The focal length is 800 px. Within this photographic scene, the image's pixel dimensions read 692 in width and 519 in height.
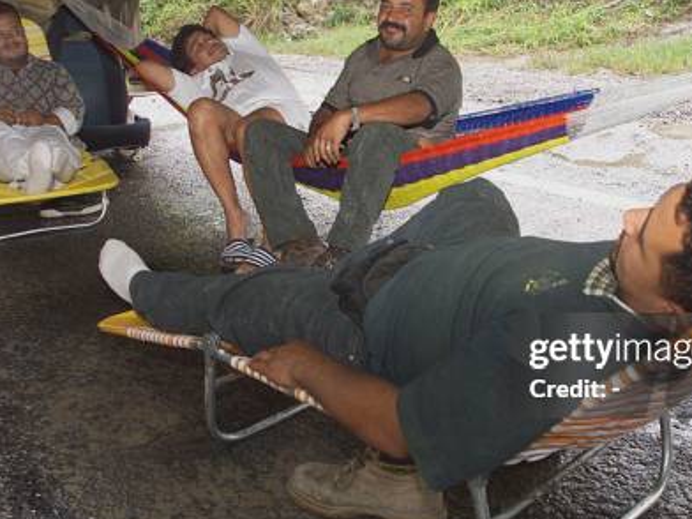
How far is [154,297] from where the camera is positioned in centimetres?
224

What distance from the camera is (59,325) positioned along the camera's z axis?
2792 millimetres

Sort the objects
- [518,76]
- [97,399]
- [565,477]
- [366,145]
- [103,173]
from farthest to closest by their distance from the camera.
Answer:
[518,76] > [103,173] > [366,145] > [97,399] > [565,477]

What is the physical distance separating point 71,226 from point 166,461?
203cm

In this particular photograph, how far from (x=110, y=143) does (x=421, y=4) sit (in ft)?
7.10

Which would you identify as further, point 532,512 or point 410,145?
point 410,145

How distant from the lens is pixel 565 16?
9442mm

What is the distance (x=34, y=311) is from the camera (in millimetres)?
2902

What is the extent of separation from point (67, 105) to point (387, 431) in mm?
3226

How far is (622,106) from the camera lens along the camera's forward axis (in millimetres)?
3073

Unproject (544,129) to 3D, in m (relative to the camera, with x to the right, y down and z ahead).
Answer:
(0.79, -0.51, 3.11)

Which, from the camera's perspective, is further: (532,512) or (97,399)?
(97,399)

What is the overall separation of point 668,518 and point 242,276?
46.2 inches

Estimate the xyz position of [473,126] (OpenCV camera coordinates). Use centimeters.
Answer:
(54, -56, 330)

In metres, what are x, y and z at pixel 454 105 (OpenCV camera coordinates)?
(0.44, -0.62, 3.18)

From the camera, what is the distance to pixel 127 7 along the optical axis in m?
5.85

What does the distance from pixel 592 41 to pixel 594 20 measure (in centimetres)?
73

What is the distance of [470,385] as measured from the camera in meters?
1.28

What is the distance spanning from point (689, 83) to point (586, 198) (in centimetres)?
107

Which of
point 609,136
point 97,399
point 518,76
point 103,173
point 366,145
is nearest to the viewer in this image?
point 97,399

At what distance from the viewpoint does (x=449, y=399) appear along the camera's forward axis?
4.29ft

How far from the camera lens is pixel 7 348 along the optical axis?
2625 millimetres

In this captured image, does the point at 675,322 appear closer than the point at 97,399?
Yes
